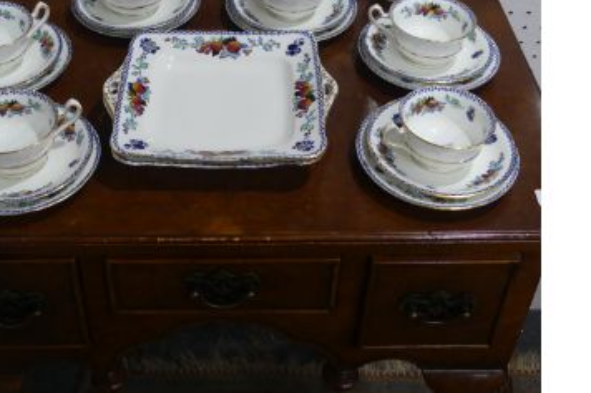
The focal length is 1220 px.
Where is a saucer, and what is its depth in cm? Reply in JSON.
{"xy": [22, 191], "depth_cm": 112.9}
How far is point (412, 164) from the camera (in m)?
1.156
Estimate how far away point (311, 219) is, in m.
1.132
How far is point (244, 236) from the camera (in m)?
1.119
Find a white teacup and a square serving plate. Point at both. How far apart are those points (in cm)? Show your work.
White teacup: pixel (15, 130), depth ≈ 118.0 cm
Square serving plate: pixel (221, 100), depth ≈ 121.8 cm
Difference across the image ≈ 20.2 cm
Depth difference = 121.8 − 118.0 = 3.8 cm
Distance = √(difference across the image² + depth difference²) = √(20.2² + 3.8²) = 20.6 cm
